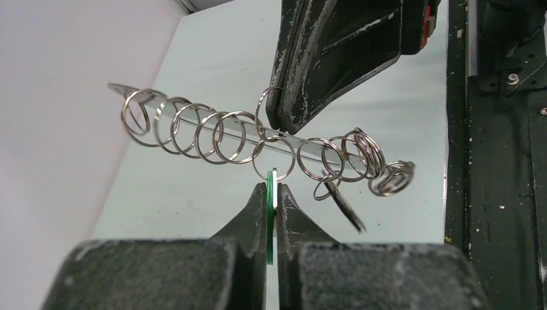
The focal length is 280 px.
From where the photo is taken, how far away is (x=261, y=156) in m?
0.511

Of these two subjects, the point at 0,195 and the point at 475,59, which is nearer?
the point at 475,59

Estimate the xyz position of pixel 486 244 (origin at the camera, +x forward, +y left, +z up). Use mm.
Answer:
(313, -241, -101)

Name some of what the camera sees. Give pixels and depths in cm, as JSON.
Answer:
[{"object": "thin green tag", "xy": [269, 213], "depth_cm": 10.2}]

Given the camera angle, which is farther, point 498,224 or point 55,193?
point 55,193

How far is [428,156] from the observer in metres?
0.379

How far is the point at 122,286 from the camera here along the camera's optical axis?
3.1cm

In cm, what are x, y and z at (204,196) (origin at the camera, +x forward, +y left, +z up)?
(53.8, 13.1, -8.0)

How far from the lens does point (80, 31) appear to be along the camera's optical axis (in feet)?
2.058

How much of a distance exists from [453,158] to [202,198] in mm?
416

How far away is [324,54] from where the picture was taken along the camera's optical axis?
0.405 ft

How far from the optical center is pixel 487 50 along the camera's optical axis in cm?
38.3

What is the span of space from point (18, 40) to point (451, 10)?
30.73 inches

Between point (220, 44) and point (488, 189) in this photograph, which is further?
point (220, 44)

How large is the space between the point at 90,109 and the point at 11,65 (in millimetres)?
151

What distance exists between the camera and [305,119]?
12.8cm

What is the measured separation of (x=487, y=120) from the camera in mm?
358

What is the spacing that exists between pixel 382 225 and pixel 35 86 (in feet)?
2.249
